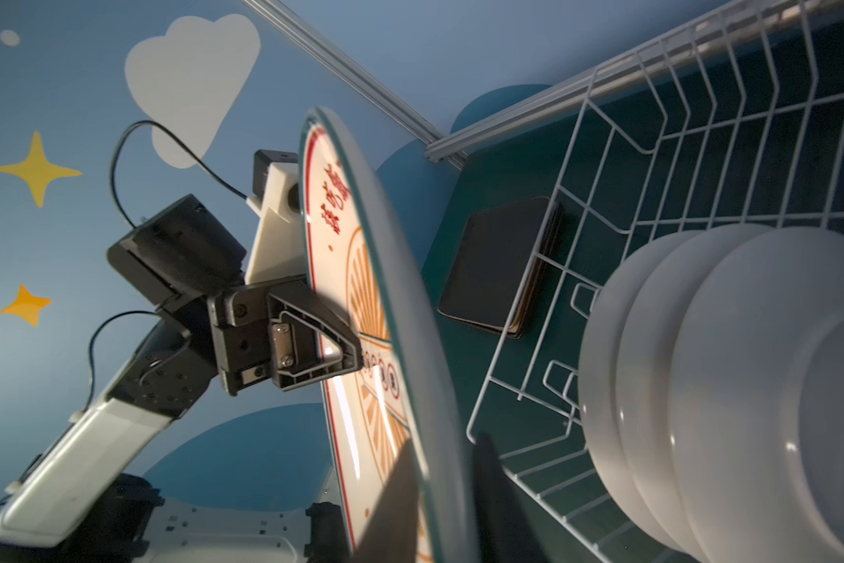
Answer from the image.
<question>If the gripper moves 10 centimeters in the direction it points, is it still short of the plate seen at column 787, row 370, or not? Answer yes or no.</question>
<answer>No</answer>
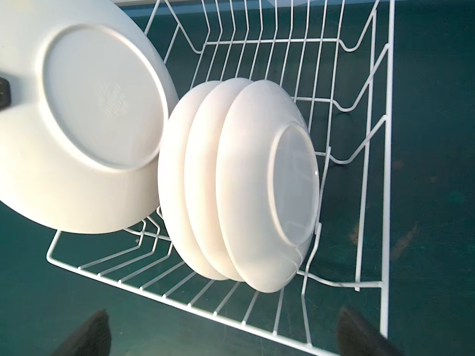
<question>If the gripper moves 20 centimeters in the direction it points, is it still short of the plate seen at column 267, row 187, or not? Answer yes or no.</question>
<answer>No</answer>
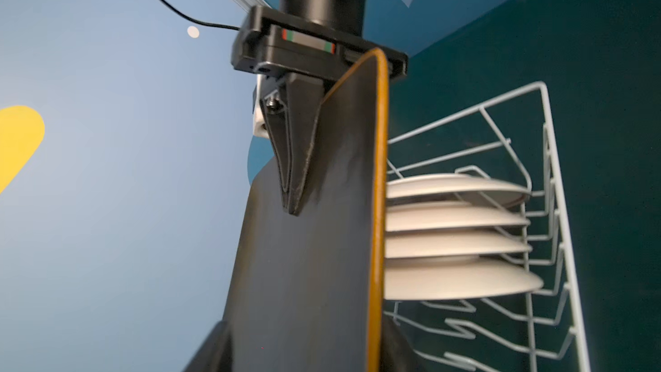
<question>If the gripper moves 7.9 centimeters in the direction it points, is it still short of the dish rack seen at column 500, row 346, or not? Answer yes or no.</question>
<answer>Yes</answer>
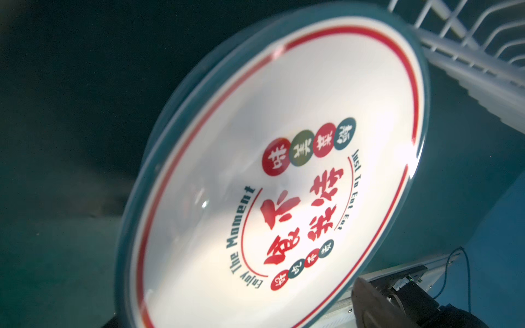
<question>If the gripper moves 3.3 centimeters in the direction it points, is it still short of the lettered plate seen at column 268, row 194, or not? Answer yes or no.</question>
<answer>Yes</answer>
